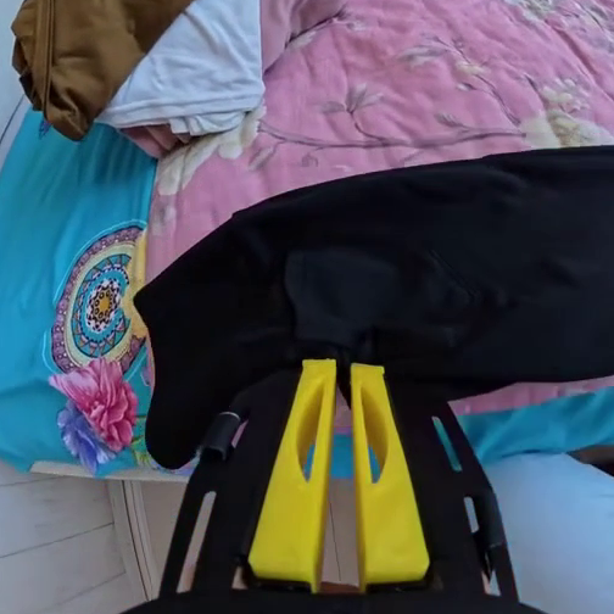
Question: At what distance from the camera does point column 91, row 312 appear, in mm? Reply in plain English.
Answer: Point column 91, row 312 lies at roughly 401 mm from the camera.

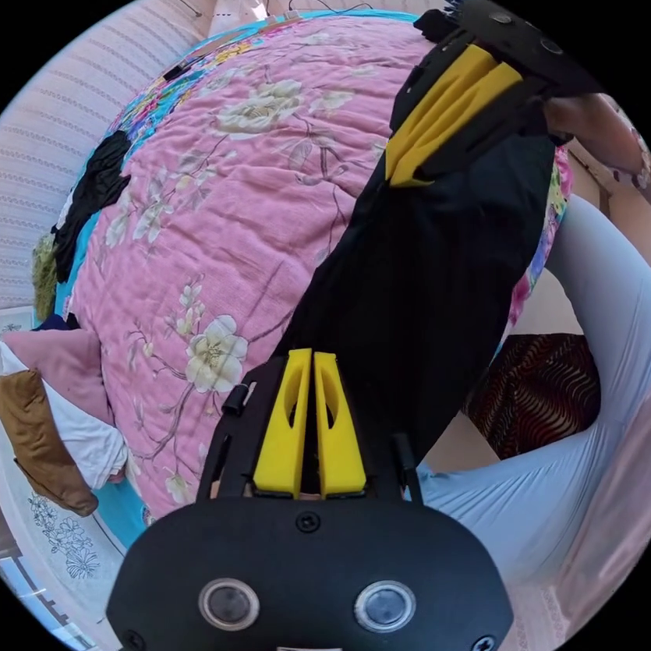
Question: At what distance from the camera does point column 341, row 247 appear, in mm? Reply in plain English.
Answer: Point column 341, row 247 lies at roughly 217 mm from the camera.

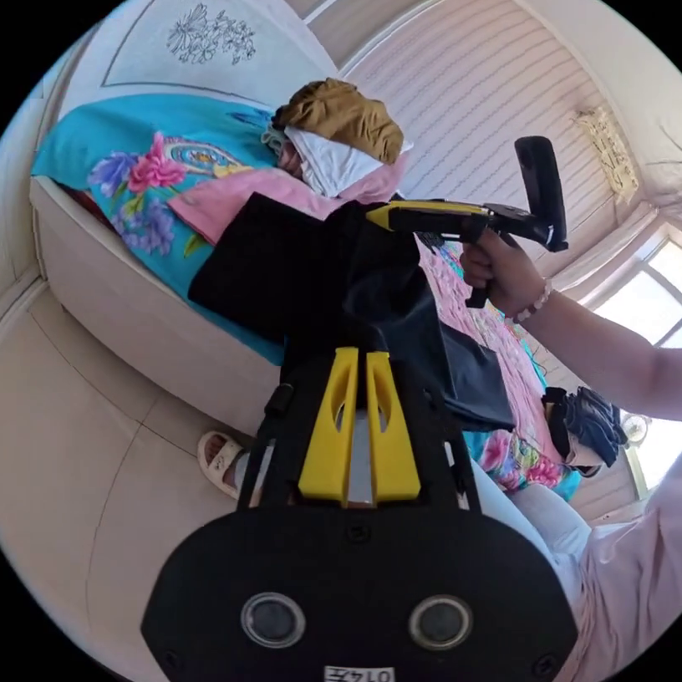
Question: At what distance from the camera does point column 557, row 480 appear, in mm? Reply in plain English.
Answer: Point column 557, row 480 lies at roughly 574 mm from the camera.

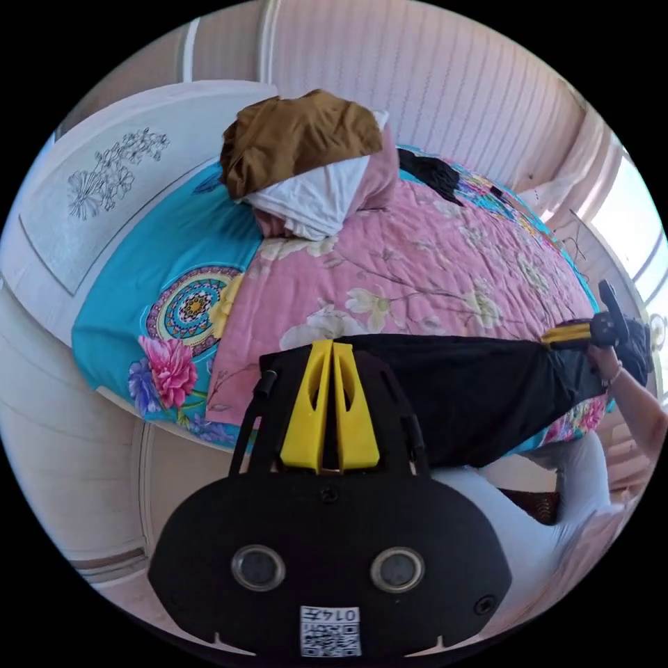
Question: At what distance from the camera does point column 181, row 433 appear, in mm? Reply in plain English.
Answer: Point column 181, row 433 lies at roughly 247 mm from the camera.

